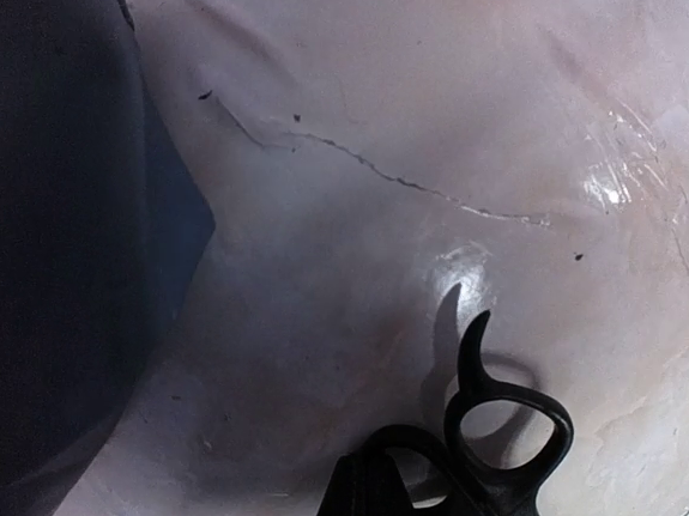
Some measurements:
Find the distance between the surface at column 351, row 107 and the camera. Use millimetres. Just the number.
77

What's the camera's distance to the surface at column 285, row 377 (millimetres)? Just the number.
88

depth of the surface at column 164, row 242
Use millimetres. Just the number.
79

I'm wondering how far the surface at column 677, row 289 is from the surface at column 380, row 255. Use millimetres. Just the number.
81

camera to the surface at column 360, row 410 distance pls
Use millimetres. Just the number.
91

